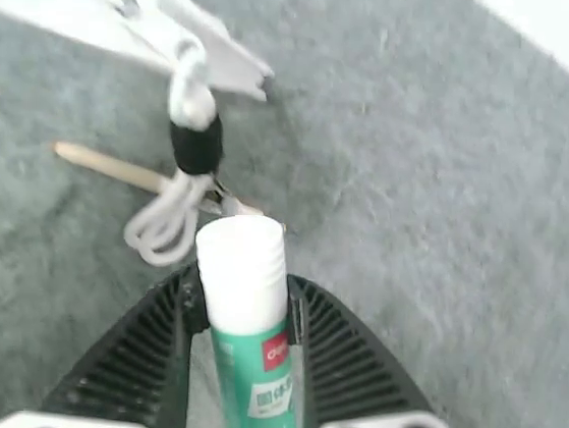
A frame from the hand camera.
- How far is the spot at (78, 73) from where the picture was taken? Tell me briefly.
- The camera is 0.299 m from the spot at (78, 73).
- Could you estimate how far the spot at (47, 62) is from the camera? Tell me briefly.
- Close to 0.299 m.
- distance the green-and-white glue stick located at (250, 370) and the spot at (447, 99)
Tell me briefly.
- approx 0.292 m
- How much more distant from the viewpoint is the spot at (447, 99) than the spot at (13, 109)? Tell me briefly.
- 0.066 m more distance.
